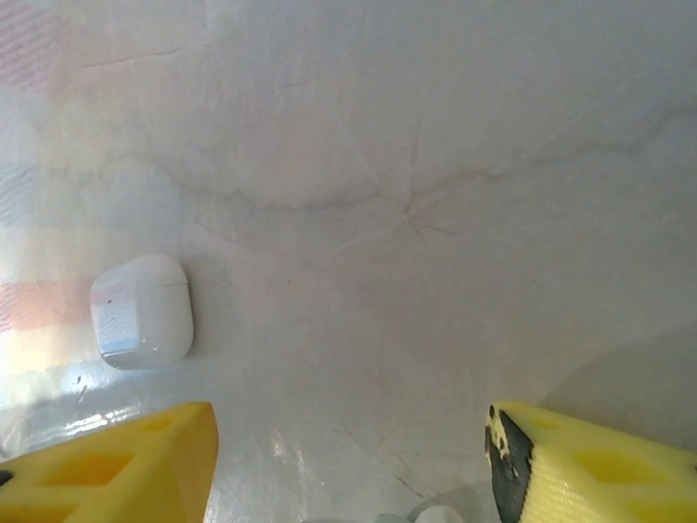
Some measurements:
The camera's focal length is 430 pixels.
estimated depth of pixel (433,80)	10.2 cm
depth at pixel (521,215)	9.0 cm
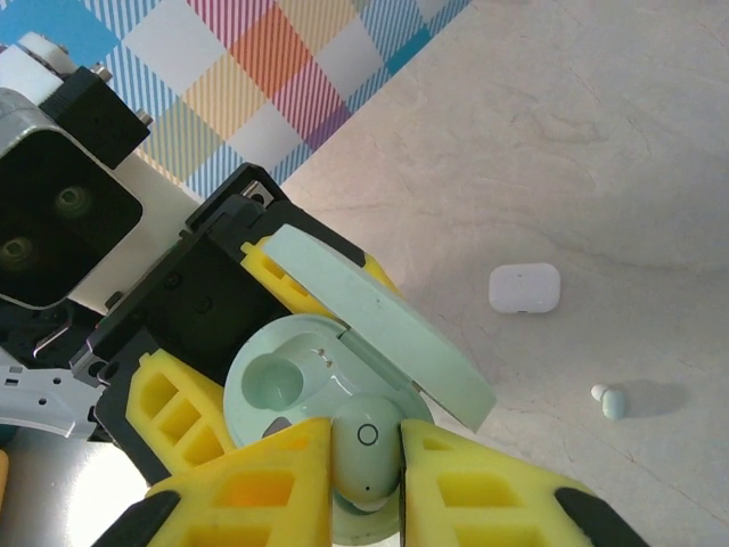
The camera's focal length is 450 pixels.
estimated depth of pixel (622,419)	32.4 cm
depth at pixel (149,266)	15.2 cm
